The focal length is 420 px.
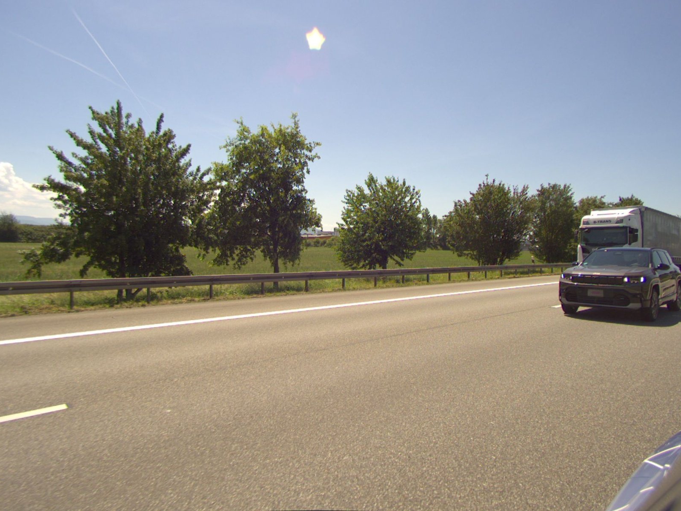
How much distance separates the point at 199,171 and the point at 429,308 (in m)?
9.85

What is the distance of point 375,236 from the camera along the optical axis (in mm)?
25381

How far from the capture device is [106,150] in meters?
14.6

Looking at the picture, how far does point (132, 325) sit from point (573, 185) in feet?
149

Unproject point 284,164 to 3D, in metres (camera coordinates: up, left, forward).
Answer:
(4.03, 2.58, 19.24)

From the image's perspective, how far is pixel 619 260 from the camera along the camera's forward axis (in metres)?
12.1

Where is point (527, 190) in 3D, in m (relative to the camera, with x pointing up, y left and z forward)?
(5.23, -15.55, 35.90)

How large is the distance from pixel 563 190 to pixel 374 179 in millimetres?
25133

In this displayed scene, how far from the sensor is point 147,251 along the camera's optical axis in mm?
15324

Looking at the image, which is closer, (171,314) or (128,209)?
(171,314)

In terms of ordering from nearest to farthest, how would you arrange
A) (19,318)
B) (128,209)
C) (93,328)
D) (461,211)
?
(93,328) < (19,318) < (128,209) < (461,211)

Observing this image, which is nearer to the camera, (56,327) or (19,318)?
(56,327)

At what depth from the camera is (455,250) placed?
34.6 meters

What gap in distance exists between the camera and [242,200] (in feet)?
65.4

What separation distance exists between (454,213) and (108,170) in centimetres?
2942

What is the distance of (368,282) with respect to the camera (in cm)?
2077

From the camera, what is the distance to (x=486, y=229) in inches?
1317

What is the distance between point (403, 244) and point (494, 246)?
31.4 ft

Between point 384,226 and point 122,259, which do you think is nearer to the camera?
point 122,259

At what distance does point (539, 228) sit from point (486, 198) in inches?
528

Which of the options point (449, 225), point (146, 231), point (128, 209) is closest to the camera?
point (128, 209)

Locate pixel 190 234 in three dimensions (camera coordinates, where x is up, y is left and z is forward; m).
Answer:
(0.81, 6.19, 17.08)

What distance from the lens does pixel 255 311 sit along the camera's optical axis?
10.2 metres
